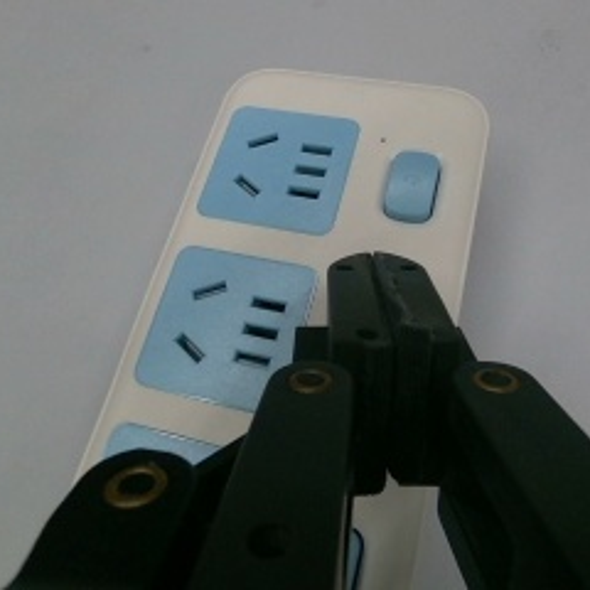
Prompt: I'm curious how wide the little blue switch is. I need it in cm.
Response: 1.1

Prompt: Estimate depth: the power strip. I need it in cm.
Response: 13.1

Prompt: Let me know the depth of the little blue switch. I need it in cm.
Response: 12.6

